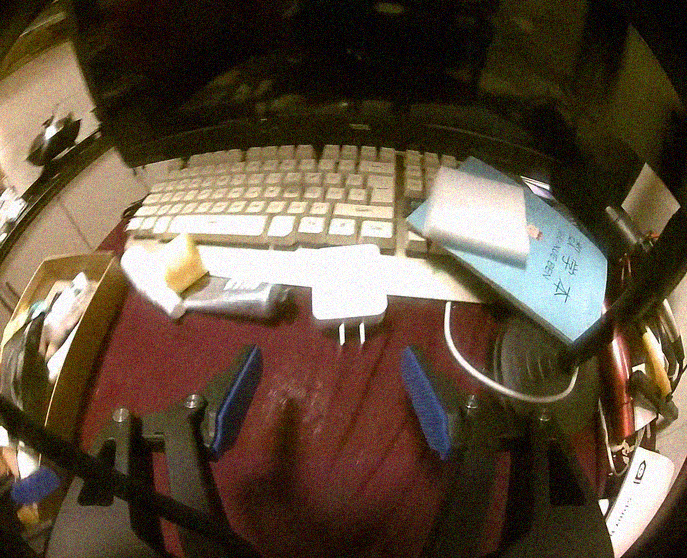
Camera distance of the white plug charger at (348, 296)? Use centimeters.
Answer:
16.3cm
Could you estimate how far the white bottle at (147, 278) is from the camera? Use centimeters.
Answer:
18.4cm
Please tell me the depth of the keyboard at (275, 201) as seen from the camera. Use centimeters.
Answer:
21.8cm
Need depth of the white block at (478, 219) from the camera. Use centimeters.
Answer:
16.1cm
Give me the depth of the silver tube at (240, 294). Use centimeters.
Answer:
17.7cm
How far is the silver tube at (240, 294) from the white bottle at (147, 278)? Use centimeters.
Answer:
9.2cm
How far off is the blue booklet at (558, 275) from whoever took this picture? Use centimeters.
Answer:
14.3cm
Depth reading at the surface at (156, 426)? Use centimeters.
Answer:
6.3cm
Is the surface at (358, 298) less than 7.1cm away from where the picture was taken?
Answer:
no
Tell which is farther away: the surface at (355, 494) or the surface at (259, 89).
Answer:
the surface at (259, 89)
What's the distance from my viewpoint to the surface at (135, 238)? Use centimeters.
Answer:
24.0cm
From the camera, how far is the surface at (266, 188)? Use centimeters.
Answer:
23.3cm
